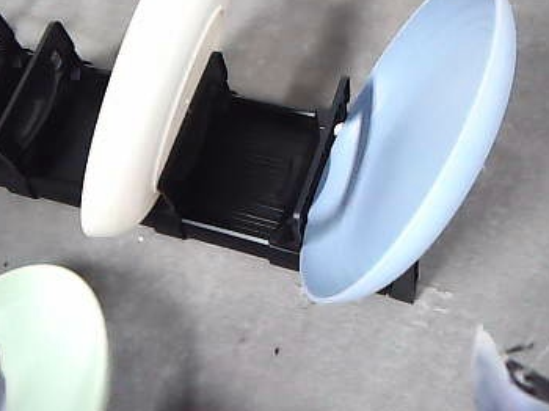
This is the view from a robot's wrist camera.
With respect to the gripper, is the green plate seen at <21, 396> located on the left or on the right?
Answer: left
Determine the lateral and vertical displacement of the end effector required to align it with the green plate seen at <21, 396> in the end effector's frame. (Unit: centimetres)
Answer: 15.0 left and 20.7 down
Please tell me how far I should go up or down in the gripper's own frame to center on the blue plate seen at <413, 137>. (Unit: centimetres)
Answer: 2.7 down
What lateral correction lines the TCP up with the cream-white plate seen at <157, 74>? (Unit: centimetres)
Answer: 4.0 left
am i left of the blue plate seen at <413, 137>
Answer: Yep.
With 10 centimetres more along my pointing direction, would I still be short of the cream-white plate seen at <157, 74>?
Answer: Yep.
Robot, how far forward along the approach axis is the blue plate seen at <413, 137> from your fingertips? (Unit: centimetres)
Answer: 28.5
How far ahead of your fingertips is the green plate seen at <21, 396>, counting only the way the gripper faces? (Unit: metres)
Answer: 0.291
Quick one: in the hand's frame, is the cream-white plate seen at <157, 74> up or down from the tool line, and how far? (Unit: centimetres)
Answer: 2.0 up
